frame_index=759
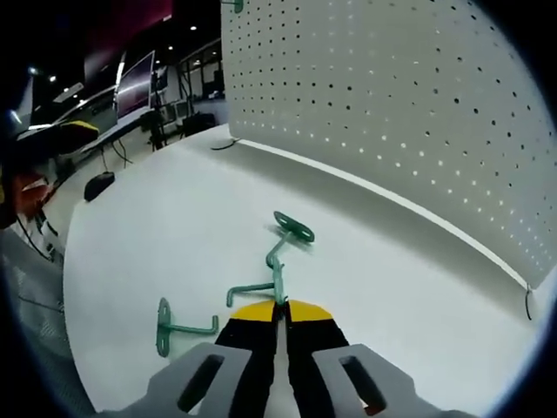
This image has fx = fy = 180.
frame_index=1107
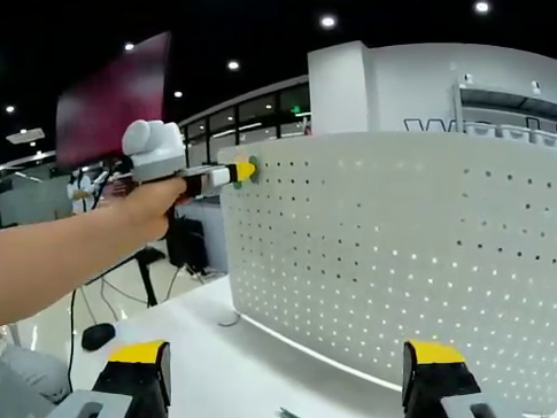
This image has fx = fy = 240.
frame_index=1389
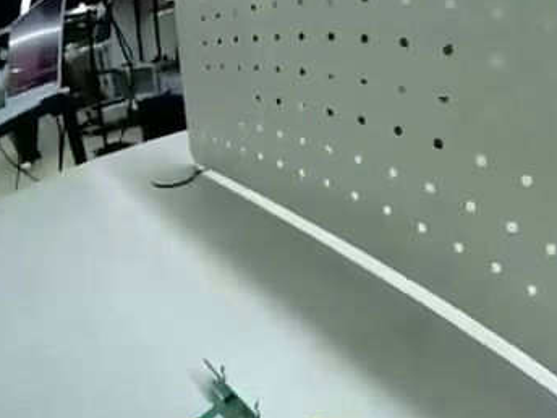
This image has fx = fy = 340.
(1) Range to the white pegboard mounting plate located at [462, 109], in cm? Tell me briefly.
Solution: 14.9cm.
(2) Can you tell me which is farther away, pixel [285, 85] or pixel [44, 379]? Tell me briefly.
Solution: That's pixel [285, 85].
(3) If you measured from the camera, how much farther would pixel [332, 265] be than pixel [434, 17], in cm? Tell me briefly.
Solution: Pixel [332, 265] is farther by 10.0cm.
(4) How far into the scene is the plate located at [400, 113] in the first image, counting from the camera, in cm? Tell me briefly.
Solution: I'd estimate 14.8cm.
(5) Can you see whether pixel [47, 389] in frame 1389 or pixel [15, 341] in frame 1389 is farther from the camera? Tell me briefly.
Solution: Pixel [15, 341] in frame 1389, it's more distant.
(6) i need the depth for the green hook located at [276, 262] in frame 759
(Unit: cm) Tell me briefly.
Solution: I'd estimate 14.5cm.
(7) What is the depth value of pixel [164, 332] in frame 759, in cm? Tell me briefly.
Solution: The camera is 9.0cm from pixel [164, 332] in frame 759.
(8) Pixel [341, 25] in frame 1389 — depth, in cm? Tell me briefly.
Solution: The depth is 18.6cm.
